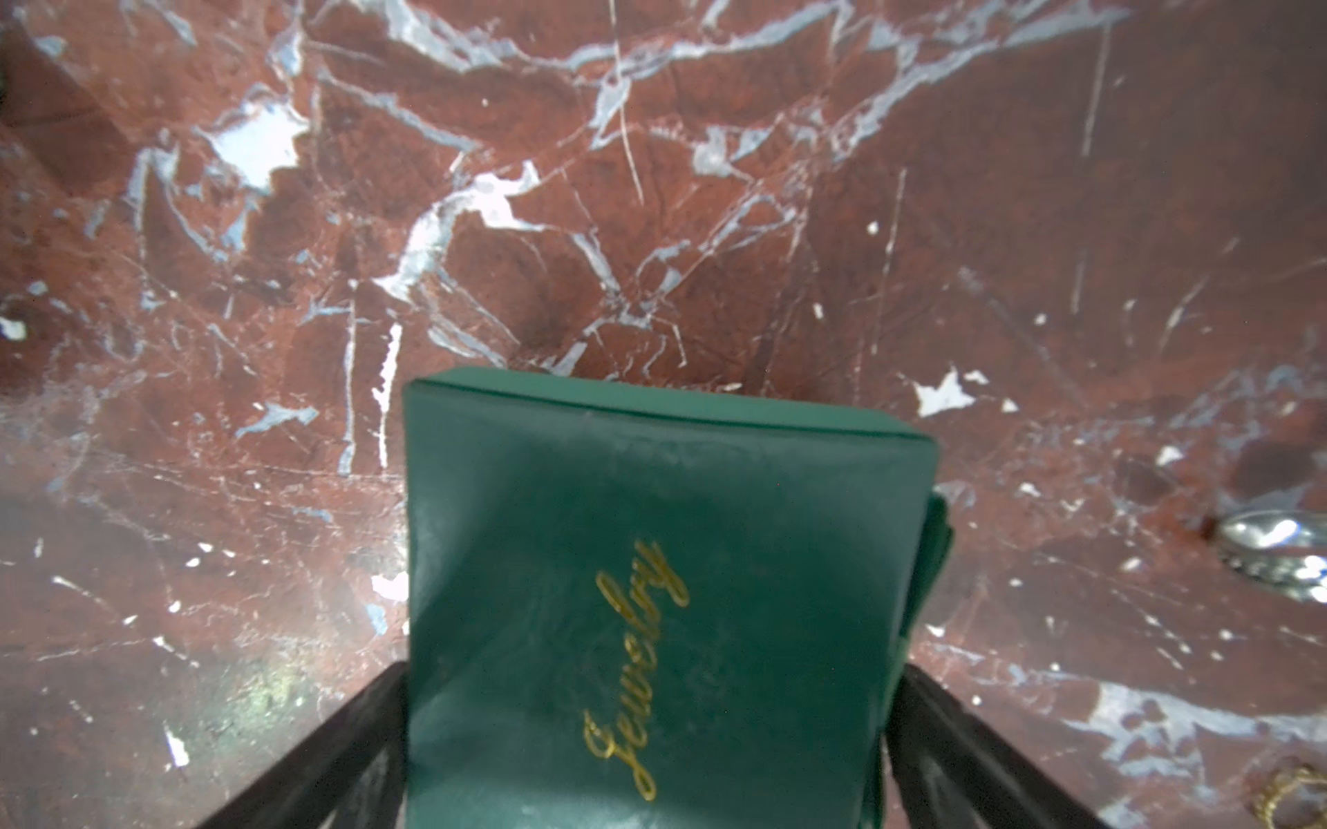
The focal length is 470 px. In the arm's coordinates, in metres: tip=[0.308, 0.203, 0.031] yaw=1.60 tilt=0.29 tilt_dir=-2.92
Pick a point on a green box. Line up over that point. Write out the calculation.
Green box: at (647, 488)
Spot straight below the gripper: (649, 682)
Offset right in the picture ≈ 0.000 m
Offset up in the picture ≈ 0.043 m
Picture right, in the arm's axes = (cos(yaw), sin(yaw)) = (cos(1.60), sin(1.60)) = (-0.029, 1.000)
Picture up, in the arm's axes = (-sin(yaw), cos(yaw)) = (-1.000, -0.029)
Move = offset right × picture right + offset up × picture up = 0.000 × (-0.029, 1.000) + 0.043 × (-1.000, -0.029) = (-0.043, -0.001) m
Goal = tip + move = (0.308, 0.203) + (-0.043, -0.001) = (0.265, 0.202) m
Length of the move = √((-0.043)² + (-0.001)²) = 0.043 m
Lined up before the move (within 0.02 m)? 0.043 ≥ 0.02, so no
